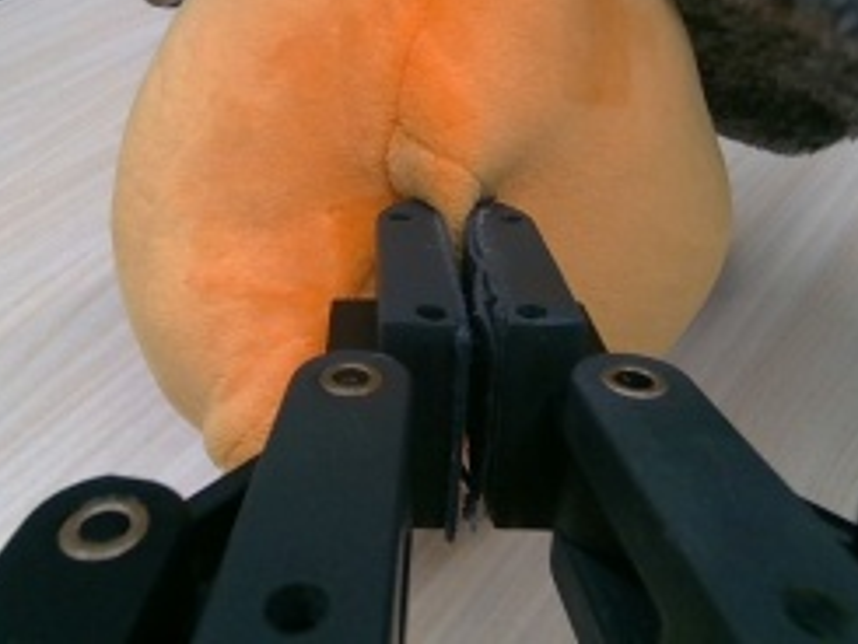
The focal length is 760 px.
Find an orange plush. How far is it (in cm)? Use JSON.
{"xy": [344, 82], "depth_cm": 10.2}
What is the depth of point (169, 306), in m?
0.11
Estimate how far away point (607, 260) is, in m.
0.12
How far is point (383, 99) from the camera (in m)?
0.10
